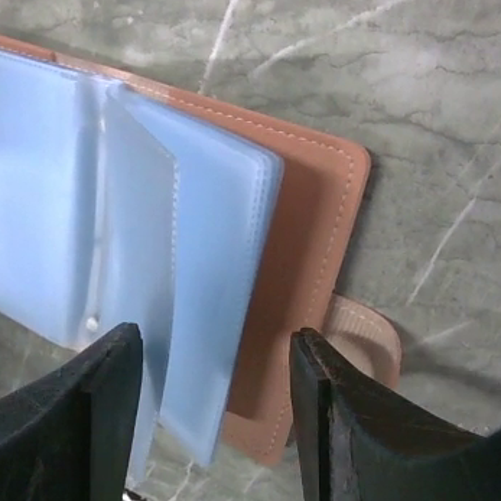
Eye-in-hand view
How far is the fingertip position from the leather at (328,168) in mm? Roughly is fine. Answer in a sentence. The distance separating the leather at (328,168) from the fingertips is 50 mm.
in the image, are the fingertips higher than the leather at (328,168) No.
